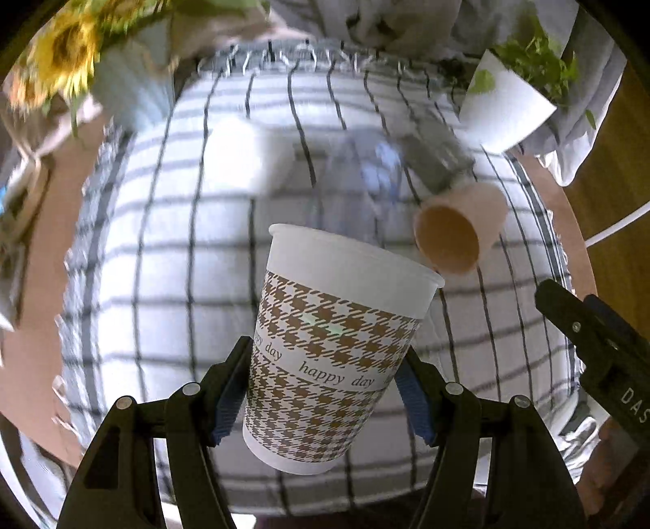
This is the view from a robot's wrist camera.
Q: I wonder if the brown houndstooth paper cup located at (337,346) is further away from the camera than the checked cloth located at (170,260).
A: no
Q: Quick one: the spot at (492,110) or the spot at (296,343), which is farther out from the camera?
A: spot at (492,110)
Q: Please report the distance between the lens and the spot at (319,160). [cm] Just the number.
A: 25.8
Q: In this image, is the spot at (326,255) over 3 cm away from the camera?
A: yes
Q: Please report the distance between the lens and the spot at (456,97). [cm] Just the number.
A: 33.9
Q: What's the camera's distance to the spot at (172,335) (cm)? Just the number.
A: 18.8
